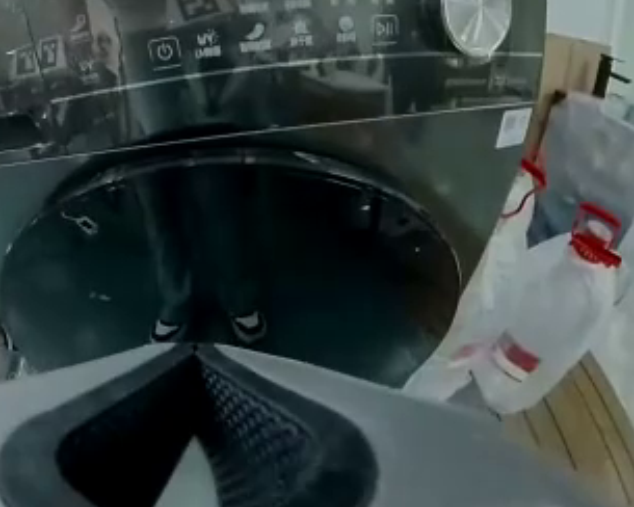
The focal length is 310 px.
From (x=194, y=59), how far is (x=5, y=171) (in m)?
0.180

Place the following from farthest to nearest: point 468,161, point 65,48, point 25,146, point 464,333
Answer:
point 464,333 > point 468,161 > point 25,146 > point 65,48

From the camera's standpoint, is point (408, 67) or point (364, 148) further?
point (364, 148)

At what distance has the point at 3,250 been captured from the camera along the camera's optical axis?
208mm

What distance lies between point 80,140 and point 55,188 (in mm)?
51

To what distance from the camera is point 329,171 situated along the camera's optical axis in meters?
0.207

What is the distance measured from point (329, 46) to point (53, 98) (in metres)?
0.182

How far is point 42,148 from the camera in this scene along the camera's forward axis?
6.05 inches

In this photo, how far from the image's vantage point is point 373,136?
21.6 cm

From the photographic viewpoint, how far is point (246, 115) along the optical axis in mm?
180

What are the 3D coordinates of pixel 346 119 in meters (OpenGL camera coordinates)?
(0.023, 0.086, -0.201)

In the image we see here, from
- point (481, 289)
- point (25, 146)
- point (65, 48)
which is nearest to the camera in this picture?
point (65, 48)

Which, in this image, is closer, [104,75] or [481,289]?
[104,75]

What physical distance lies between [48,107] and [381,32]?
0.223m

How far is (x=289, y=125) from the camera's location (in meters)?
0.193

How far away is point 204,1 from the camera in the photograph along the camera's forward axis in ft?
0.423

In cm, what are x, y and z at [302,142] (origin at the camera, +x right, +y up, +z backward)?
(-0.7, 7.3, -20.3)

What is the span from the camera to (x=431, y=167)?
0.827 ft

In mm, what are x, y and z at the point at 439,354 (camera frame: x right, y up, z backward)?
(238, -193, -632)

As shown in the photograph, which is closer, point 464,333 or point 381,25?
point 381,25

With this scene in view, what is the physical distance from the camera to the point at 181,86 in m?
0.156

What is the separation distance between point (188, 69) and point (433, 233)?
0.214 metres

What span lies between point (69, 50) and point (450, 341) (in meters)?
0.673
